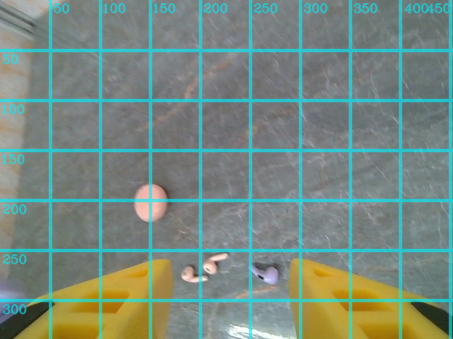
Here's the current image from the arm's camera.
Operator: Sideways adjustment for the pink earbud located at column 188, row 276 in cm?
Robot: 4.8 centimetres to the left
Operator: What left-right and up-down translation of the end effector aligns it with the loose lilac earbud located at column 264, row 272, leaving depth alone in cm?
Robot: 3.5 centimetres to the right, then 14.9 centimetres down
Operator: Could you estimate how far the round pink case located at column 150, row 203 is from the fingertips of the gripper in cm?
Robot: 28.0 centimetres
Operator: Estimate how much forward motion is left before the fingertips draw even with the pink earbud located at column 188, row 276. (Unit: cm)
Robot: 16.6 centimetres
